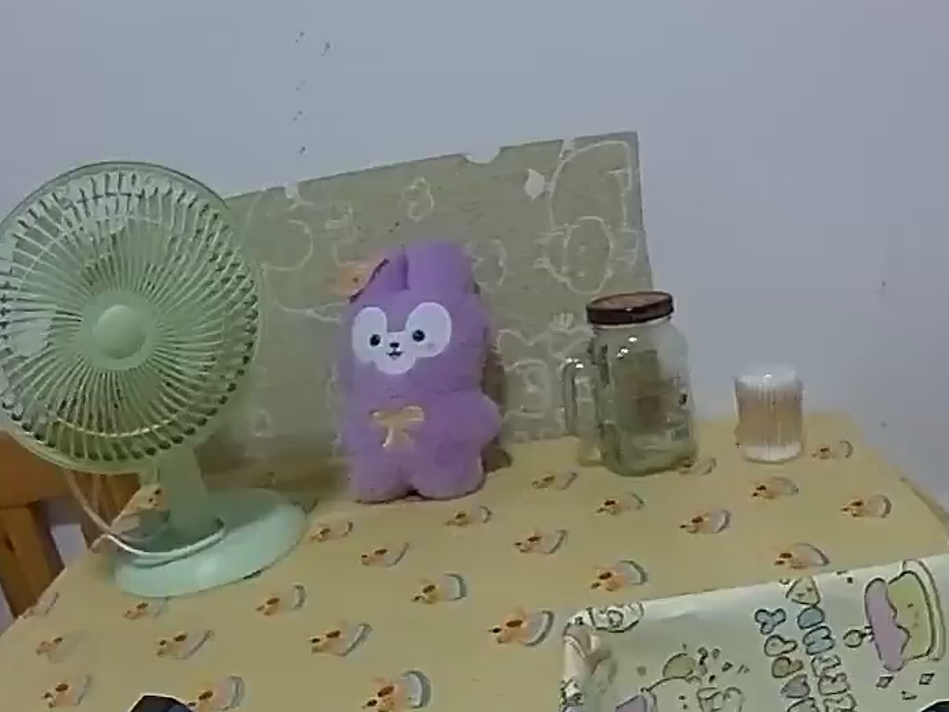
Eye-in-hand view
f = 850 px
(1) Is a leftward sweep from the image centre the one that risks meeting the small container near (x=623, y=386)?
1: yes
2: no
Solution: 2
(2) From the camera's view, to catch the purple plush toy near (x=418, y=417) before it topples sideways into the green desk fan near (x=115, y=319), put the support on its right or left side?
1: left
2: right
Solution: 1
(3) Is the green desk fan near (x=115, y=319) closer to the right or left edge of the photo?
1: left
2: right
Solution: 1
